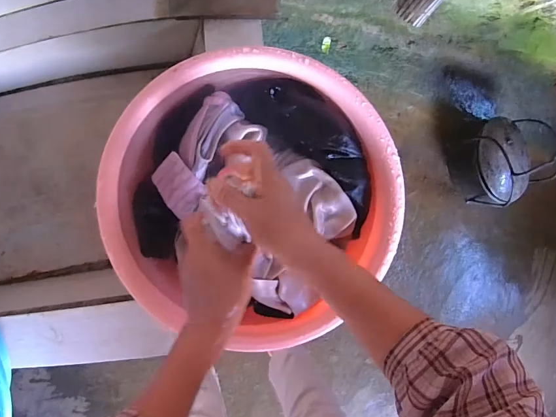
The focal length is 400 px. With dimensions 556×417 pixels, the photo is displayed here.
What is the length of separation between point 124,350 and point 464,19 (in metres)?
1.018

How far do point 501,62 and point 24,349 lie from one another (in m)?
1.368

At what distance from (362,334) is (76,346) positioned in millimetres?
508

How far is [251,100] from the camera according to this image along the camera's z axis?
52.0cm

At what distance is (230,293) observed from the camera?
1.221ft

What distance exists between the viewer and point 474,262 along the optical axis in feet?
3.909

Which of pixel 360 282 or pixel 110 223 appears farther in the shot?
pixel 110 223

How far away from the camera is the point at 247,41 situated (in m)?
0.609

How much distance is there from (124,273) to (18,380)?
31.52 inches

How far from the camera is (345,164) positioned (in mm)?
529

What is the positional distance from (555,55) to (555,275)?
2.763ft

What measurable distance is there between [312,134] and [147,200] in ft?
0.769

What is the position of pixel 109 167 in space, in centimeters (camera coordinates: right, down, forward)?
(-20.6, -5.4, 46.6)

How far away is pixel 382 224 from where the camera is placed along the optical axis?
0.532 metres

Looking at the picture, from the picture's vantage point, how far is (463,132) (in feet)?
3.838

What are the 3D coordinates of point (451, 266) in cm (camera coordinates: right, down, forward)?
(53.4, 16.3, 114.2)

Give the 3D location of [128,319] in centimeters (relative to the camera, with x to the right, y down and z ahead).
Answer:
(-24.2, 17.9, 60.6)

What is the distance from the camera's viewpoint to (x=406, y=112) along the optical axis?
1130mm

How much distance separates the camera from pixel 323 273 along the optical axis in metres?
0.352
